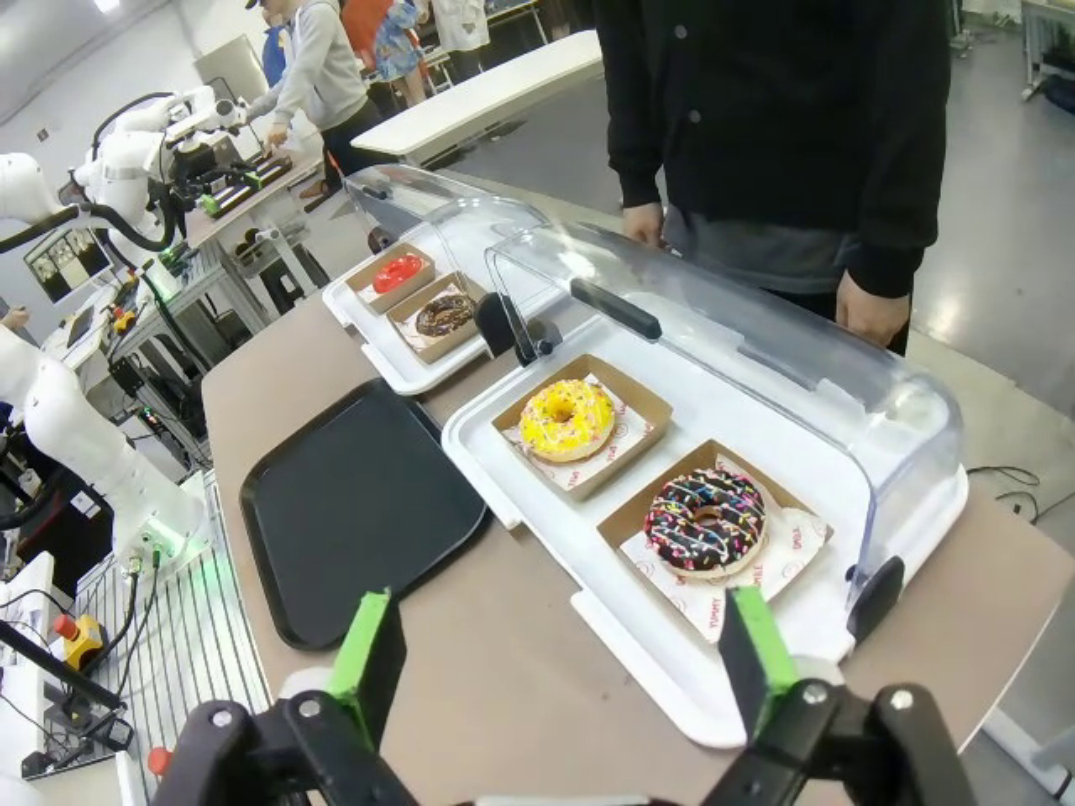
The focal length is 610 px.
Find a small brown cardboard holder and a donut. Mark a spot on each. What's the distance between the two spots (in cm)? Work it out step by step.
Small brown cardboard holder: pixel (592, 471), depth ≈ 55.9 cm
Donut: pixel (707, 516), depth ≈ 44.2 cm
Difference in the image plane ≈ 8.2 cm
Depth difference = 55.9 - 44.2 = 11.7 cm
Total distance = sqrt(difference in the image plane^2 + depth difference^2) = sqrt(8.2^2 + 11.7^2) = 14.3 cm
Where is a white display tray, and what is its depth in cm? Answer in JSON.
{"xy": [655, 642], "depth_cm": 42.6}
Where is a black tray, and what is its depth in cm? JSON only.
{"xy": [356, 504], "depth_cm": 65.7}
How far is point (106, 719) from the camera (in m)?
0.63
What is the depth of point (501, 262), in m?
0.64
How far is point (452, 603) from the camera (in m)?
0.52
